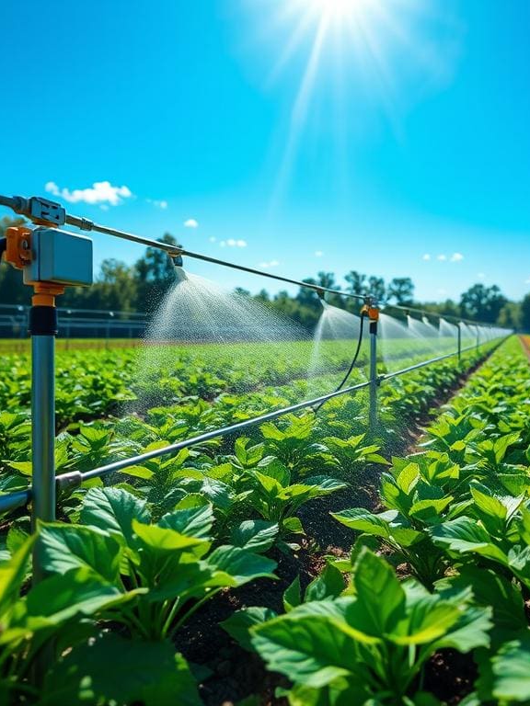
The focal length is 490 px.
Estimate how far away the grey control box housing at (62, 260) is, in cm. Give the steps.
Endpoints: (23, 269), (92, 269)
Real size ≈ 19.9 cm
Apparent size = 92 - 23 = 69 px
Distance = focal length · real size / apparent size = 490 · 19.9 / 69 = 141.3 cm
